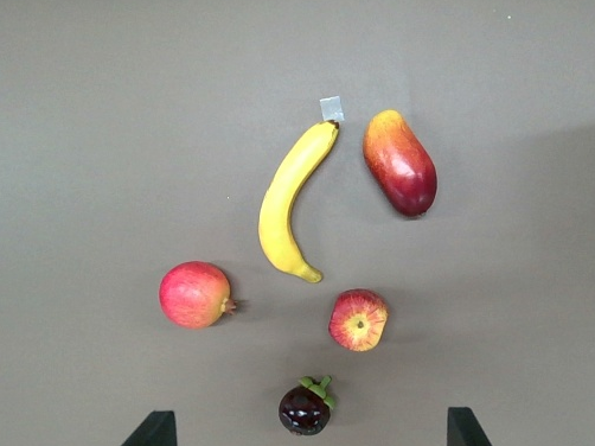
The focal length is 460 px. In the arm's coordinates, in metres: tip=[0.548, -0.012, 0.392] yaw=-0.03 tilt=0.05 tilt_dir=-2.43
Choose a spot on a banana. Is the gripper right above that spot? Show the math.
Banana: pixel (287, 201)
Spot straight below the gripper: (348, 256)
Gap right in the image ≈ -0.067 m
Gap up in the image ≈ 0.069 m
Image right, in the arm's axes = (cos(yaw), sin(yaw)) = (cos(-0.03), sin(-0.03)) = (1.000, -0.030)
Image up, in the arm's axes = (-sin(yaw), cos(yaw)) = (0.030, 1.000)
Move = gap right × image right + gap up × image up = -0.067 × (1.000, -0.030) + 0.069 × (0.030, 1.000) = (-0.065, 0.071) m
New position = tip + move = (0.548, -0.012) + (-0.065, 0.071) = (0.483, 0.059) m
Length of the move = √((-0.065)² + 0.071²) = 0.096 m
Lined up (within 0.02 m)? 0.096 ≥ 0.02, so no
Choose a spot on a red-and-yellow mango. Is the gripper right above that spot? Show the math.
Red-and-yellow mango: pixel (400, 164)
Spot straight below the gripper: (348, 256)
Gap right in the image ≈ 0.058 m
Gap up in the image ≈ 0.106 m
Image right, in the arm's axes = (cos(yaw), sin(yaw)) = (cos(-0.03), sin(-0.03)) = (1.000, -0.030)
Image up, in the arm's axes = (-sin(yaw), cos(yaw)) = (0.030, 1.000)
Move = gap right × image right + gap up × image up = 0.058 × (1.000, -0.030) + 0.106 × (0.030, 1.000) = (0.061, 0.104) m
New position = tip + move = (0.548, -0.012) + (0.061, 0.104) = (0.609, 0.092) m
Length of the move = √(0.061² + 0.104²) = 0.121 m
Lined up (within 0.02 m)? 0.121 ≥ 0.02, so no
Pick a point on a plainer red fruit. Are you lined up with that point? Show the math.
Plainer red fruit: pixel (194, 295)
Spot straight below the gripper: (348, 256)
Gap right in the image ≈ -0.168 m
Gap up in the image ≈ -0.031 m
Image right, in the arm's axes = (cos(yaw), sin(yaw)) = (cos(-0.03), sin(-0.03)) = (1.000, -0.030)
Image up, in the arm's axes = (-sin(yaw), cos(yaw)) = (0.030, 1.000)
Move = gap right × image right + gap up × image up = -0.168 × (1.000, -0.030) + (-0.031) × (0.030, 1.000) = (-0.169, -0.026) m
New position = tip + move = (0.548, -0.012) + (-0.169, -0.026) = (0.379, -0.038) m
Length of the move = √((-0.169)² + (-0.026)²) = 0.171 m
Lined up (within 0.02 m)? 0.171 ≥ 0.02, so no
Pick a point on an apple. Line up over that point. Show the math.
Apple: pixel (358, 319)
Spot straight below the gripper: (348, 256)
Gap right in the image ≈ 0.011 m
Gap up in the image ≈ -0.061 m
Image right, in the arm's axes = (cos(yaw), sin(yaw)) = (cos(-0.03), sin(-0.03)) = (1.000, -0.030)
Image up, in the arm's axes = (-sin(yaw), cos(yaw)) = (0.030, 1.000)
Move = gap right × image right + gap up × image up = 0.011 × (1.000, -0.030) + (-0.061) × (0.030, 1.000) = (0.009, -0.061) m
New position = tip + move = (0.548, -0.012) + (0.009, -0.061) = (0.557, -0.073) m
Length of the move = √(0.009² + (-0.061)²) = 0.062 m
Already lined up (within 0.02 m)? 0.062 ≥ 0.02, so no
